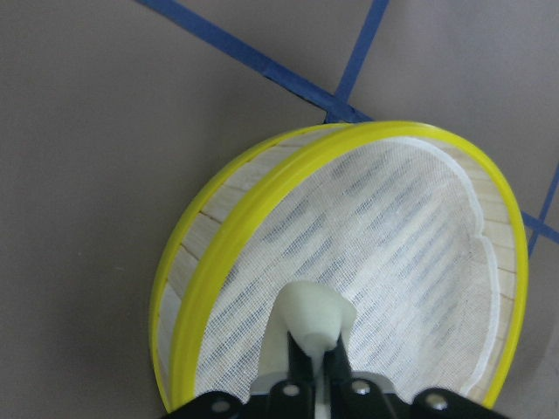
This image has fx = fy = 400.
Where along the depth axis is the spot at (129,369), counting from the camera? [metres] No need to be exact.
Around 0.21 metres.
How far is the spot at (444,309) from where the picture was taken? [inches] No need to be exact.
Around 11 inches.
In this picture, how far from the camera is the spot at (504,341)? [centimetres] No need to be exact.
About 26 centimetres.
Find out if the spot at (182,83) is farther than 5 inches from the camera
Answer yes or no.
Yes
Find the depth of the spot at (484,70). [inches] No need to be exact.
Estimated at 12 inches.
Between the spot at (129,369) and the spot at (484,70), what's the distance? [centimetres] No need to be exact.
They're about 31 centimetres apart.
